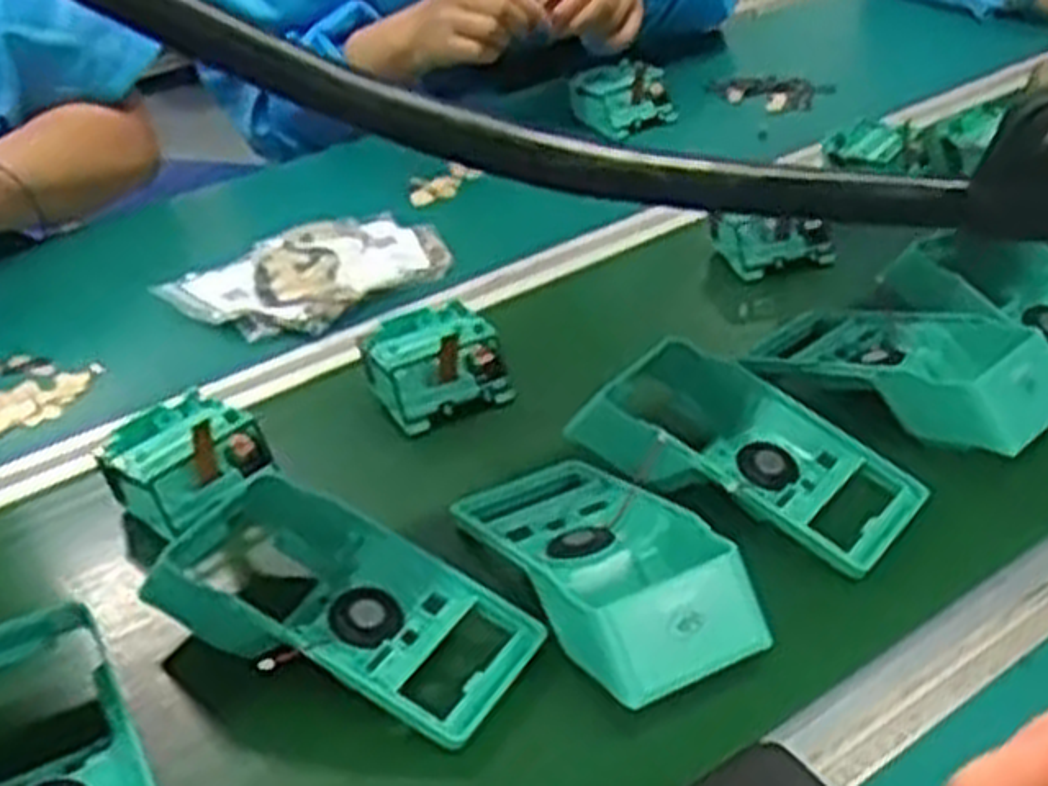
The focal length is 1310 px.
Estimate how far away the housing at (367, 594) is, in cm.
62.5
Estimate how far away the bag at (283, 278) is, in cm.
92.3
